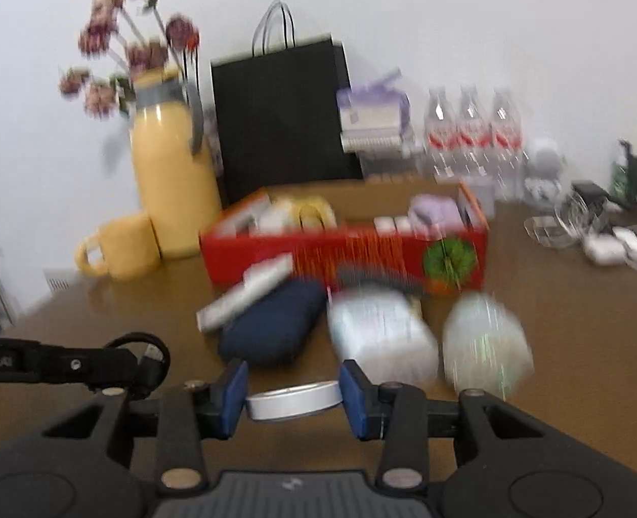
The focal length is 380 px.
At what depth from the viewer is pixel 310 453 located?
22.0 centimetres

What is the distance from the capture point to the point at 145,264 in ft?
1.82

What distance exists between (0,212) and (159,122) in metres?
1.20

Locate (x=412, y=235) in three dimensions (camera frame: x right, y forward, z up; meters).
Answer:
(0.093, 0.365, 0.023)

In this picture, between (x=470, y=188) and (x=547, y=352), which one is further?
(x=470, y=188)

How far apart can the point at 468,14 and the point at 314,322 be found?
0.63 meters

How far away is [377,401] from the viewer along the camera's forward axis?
97 millimetres

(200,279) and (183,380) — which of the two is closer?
(183,380)

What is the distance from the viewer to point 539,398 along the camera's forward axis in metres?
0.23

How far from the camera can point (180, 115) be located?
1.803 ft

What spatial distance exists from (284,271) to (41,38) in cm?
114.7

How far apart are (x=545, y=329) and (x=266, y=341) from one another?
0.830 ft

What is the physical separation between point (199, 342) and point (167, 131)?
36.1 centimetres

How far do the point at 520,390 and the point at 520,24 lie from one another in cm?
66.4

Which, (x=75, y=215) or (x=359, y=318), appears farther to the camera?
(x=75, y=215)

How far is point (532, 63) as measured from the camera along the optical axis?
562 mm

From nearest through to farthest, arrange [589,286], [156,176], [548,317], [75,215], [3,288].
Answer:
[548,317] → [589,286] → [156,176] → [75,215] → [3,288]

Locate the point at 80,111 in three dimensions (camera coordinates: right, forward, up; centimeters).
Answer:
(-66.6, 85.0, 43.1)

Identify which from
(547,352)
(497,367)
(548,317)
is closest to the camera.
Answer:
(497,367)

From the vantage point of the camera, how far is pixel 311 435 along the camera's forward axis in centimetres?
23.4

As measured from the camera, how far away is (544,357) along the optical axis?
266 millimetres

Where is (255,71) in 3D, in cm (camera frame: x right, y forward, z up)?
(-10.9, 61.8, 34.2)

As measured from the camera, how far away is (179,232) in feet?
1.93
